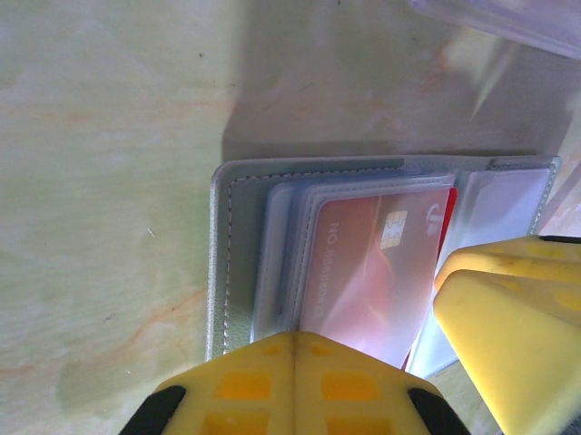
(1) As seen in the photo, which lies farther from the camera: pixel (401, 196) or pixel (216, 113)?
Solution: Pixel (401, 196) is deeper.
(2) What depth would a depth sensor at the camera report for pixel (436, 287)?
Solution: That's 11.8 centimeters.
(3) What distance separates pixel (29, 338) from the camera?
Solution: About 6.8 centimeters from the camera.
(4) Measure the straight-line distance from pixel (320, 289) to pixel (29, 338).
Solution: About 6.3 centimeters, straight-line.
